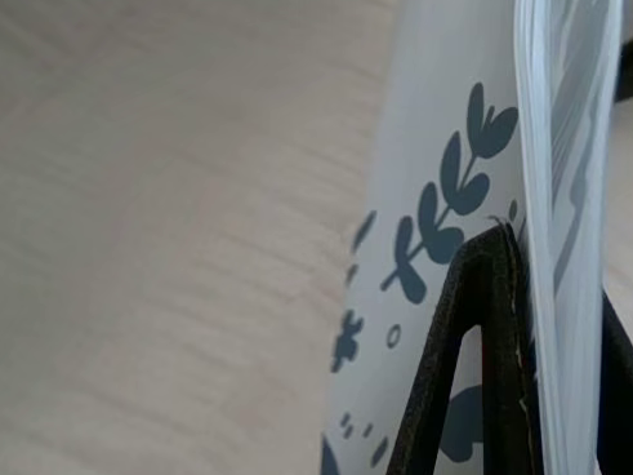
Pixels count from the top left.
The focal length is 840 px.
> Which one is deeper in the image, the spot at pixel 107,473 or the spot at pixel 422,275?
Depth comparison of the spot at pixel 422,275 and the spot at pixel 107,473: the farther is the spot at pixel 107,473.
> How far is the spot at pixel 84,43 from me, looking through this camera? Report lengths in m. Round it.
The estimated depth of the spot at pixel 84,43 from the camera is 0.36 m.
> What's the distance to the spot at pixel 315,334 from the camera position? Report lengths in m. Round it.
The camera sees the spot at pixel 315,334 at a depth of 0.30 m.
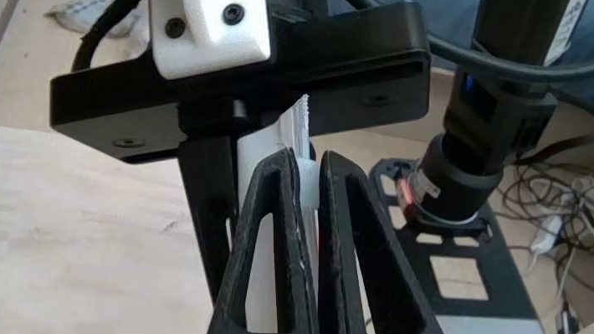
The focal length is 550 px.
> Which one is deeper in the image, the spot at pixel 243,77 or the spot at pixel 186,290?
Depth comparison of the spot at pixel 186,290 and the spot at pixel 243,77: the farther is the spot at pixel 186,290.
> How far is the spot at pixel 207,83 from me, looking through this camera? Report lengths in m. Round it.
The estimated depth of the spot at pixel 207,83 from the camera is 0.15 m.
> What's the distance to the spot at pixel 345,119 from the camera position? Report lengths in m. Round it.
The camera sees the spot at pixel 345,119 at a depth of 0.17 m.
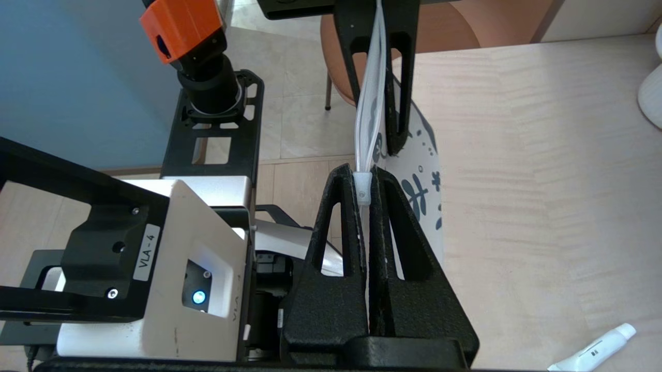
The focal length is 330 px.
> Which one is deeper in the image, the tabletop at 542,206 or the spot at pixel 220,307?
Depth comparison of the spot at pixel 220,307 and the tabletop at 542,206: the farther is the spot at pixel 220,307.
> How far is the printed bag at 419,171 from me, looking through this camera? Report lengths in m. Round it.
The estimated depth of the printed bag at 419,171 from the camera is 0.19 m.
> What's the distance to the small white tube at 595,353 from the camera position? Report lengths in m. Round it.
The camera sees the small white tube at 595,353 at a depth of 0.25 m.
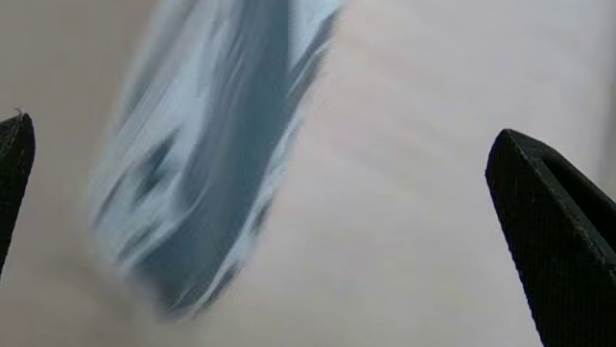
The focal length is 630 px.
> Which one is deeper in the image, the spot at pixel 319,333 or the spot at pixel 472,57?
Depth comparison of the spot at pixel 472,57 and the spot at pixel 319,333: the farther is the spot at pixel 472,57.
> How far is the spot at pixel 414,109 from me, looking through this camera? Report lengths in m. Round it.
The estimated depth of the spot at pixel 414,109 from the camera is 0.22 m.
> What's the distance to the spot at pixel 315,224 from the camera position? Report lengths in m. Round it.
The camera sees the spot at pixel 315,224 at a depth of 0.20 m.
